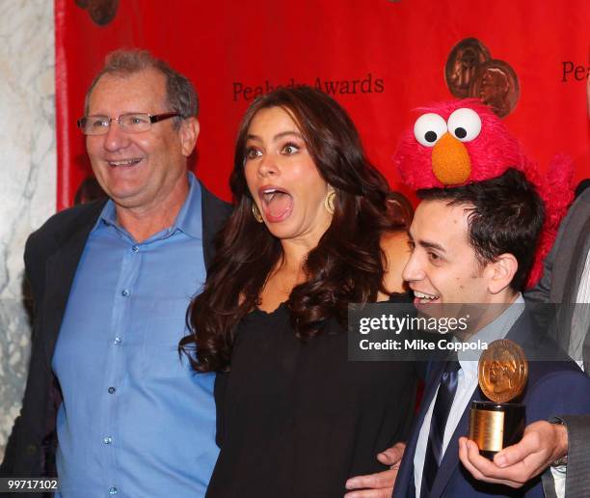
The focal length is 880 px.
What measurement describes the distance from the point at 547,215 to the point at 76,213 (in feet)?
5.78

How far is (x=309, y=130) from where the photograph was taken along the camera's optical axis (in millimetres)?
2523

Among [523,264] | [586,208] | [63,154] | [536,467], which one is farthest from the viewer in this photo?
[63,154]

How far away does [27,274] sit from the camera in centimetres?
312

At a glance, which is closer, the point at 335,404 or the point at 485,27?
the point at 335,404

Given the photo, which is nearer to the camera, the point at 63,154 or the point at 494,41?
the point at 494,41

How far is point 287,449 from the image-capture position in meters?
2.30

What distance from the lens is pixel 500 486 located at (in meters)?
1.79

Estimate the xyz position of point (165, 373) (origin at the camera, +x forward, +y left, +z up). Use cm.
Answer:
(268, 40, -38)

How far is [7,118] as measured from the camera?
4152mm

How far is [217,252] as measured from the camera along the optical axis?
278cm

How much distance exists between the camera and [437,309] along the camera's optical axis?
203 cm

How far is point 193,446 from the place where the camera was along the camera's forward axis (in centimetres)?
265

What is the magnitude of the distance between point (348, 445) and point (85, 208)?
1412mm

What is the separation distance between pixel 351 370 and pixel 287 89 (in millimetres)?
867

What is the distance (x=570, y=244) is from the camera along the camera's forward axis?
226cm

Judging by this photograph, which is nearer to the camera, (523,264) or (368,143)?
(523,264)

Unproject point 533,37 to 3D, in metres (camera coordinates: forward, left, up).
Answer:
(3.16, -0.86, 0.76)

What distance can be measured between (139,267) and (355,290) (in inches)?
32.3

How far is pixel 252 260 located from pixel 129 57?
883mm

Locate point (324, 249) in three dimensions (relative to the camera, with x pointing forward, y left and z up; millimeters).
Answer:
(2529, -85, -1)

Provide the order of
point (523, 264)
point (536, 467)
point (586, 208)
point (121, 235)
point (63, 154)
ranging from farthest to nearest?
point (63, 154), point (121, 235), point (586, 208), point (523, 264), point (536, 467)

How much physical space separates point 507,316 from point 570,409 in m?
0.30
